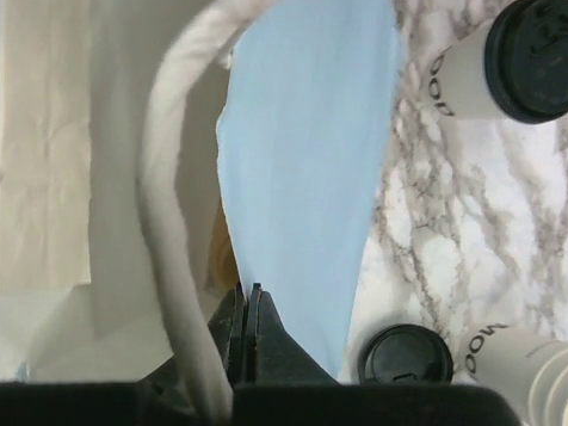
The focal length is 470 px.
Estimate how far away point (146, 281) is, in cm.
27.7
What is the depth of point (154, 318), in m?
0.281
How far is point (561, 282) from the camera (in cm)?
50.3
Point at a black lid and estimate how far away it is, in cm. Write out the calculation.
Pixel: (407, 353)
Edges: (362, 354), (450, 354)
Apparent span = 450 - 362 = 88 px
Real span ≈ 8.8 cm
Distance from the camera = focal length × real span / apparent span = 470 × 8.8 / 88 = 47.0 cm
